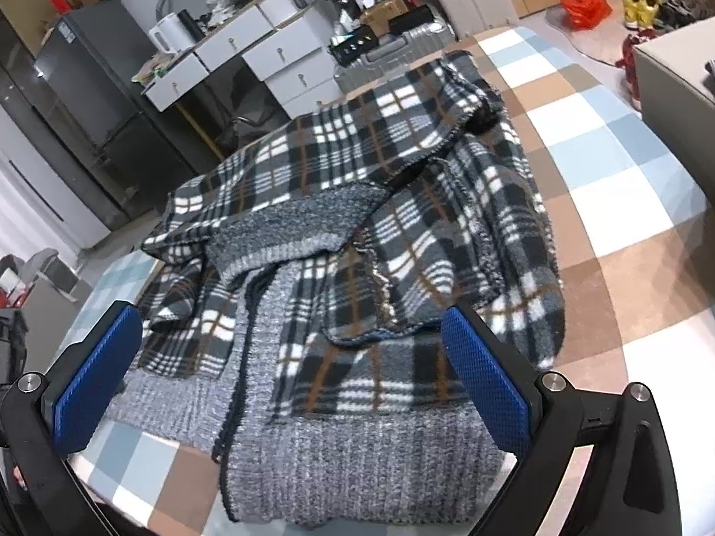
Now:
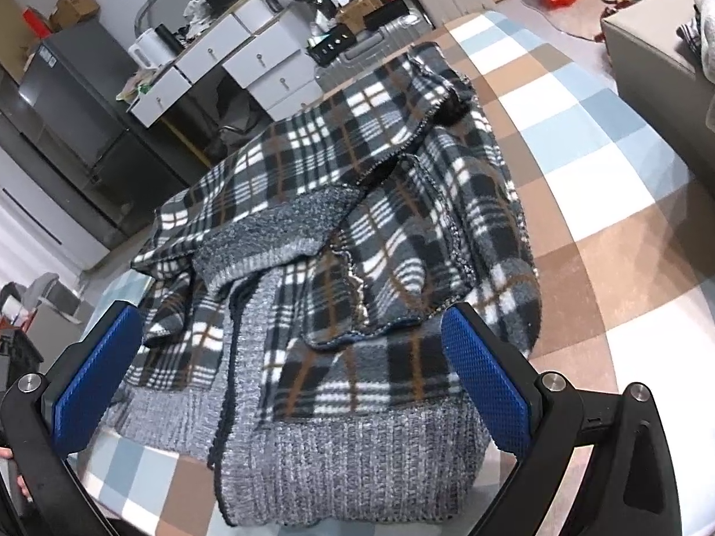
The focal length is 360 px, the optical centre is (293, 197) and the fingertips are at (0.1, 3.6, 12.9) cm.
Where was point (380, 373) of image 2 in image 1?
[404, 373]
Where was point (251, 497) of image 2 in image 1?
[259, 493]
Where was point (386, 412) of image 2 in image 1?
[408, 412]
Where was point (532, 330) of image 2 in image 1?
[558, 338]
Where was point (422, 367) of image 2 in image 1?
[447, 369]
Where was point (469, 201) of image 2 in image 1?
[502, 208]
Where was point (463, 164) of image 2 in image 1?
[495, 173]
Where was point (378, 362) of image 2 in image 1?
[403, 362]
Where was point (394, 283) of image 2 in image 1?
[424, 284]
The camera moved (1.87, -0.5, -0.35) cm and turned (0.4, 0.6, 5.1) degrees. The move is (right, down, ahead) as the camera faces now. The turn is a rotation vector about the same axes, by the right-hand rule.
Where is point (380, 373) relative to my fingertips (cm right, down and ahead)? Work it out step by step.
In image 1: (404, 373)
Lens distortion: too large to triangulate
Depth ≈ 16.6 cm
Right of the camera ≈ 4.5 cm
Down from the camera ≈ 9.1 cm
From the fingertips = (right, down, depth) - fingertips = (4.5, 9.1, 16.6) - (0.1, 3.6, 12.9) = (4.4, 5.5, 3.7) cm
Would closing now pinch that exact spot? no
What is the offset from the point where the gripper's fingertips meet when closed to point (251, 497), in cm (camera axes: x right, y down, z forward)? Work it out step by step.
In image 1: (259, 493)
Lens distortion: too large to triangulate
Depth ≈ 15.4 cm
Right of the camera ≈ -2.4 cm
Down from the camera ≈ 17.5 cm
From the fingertips = (right, down, depth) - fingertips = (-2.4, 17.5, 15.4) - (0.1, 3.6, 12.9) = (-2.5, 13.9, 2.5) cm
Would closing now pinch that exact spot? no
